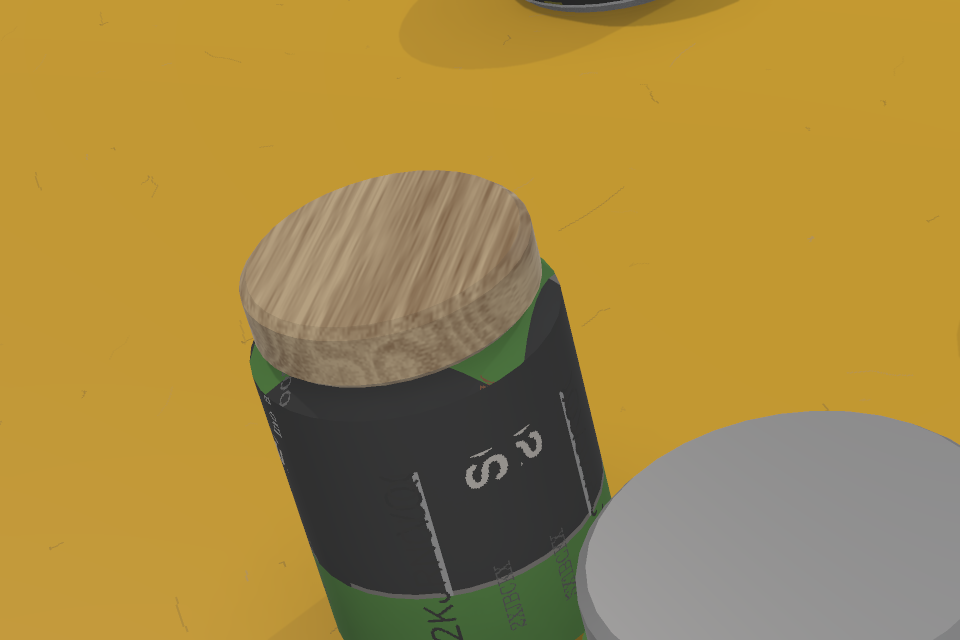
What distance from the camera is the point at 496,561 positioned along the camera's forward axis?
0.474 m

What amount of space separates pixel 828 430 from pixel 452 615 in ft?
0.441

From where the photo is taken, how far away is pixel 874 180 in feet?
2.080

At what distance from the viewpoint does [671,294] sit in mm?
609

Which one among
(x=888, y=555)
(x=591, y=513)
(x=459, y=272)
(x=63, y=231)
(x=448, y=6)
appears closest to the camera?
(x=888, y=555)

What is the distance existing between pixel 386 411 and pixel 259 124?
1.022ft

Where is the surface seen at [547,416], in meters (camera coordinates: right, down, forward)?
(0.014, 0.020, 0.468)

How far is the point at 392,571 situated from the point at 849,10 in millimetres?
320

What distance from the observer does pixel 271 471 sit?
58.2 centimetres

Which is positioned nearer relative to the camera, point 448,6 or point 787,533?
point 787,533

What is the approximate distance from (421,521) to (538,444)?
2.9 cm

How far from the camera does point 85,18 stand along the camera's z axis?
0.851 meters

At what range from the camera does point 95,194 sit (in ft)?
2.398

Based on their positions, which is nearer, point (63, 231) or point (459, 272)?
point (459, 272)

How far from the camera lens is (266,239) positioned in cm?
48.1

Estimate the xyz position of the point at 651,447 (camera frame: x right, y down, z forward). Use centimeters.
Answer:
(4.2, 3.1, 55.5)

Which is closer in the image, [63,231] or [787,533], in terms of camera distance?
[787,533]

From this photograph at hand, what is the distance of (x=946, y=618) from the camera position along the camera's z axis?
0.327 metres

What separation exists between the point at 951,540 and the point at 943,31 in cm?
38.3

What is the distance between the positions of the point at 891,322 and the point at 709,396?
2.04 inches

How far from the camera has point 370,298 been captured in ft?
1.483

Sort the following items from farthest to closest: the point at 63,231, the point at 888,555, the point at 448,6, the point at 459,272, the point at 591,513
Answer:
the point at 448,6, the point at 63,231, the point at 591,513, the point at 459,272, the point at 888,555

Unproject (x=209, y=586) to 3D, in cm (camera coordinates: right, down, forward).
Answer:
(-6.6, 6.5, 54.8)
